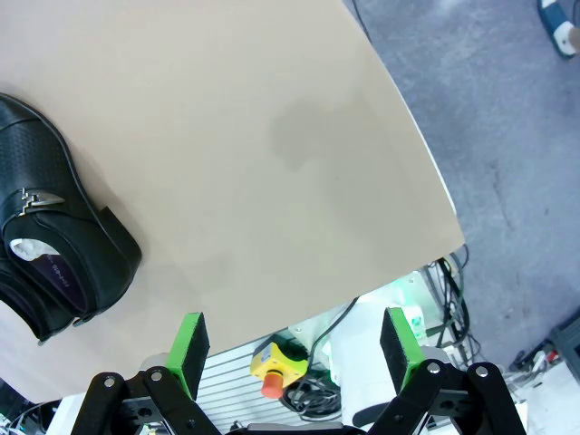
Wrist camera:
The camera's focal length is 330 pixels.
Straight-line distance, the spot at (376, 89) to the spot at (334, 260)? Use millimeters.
165 mm
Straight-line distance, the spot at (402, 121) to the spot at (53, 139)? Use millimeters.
318 mm
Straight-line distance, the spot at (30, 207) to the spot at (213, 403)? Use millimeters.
712 mm
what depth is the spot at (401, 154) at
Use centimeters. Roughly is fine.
26 cm
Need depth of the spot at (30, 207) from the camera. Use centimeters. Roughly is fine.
22 cm
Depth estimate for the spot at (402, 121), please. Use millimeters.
246 mm
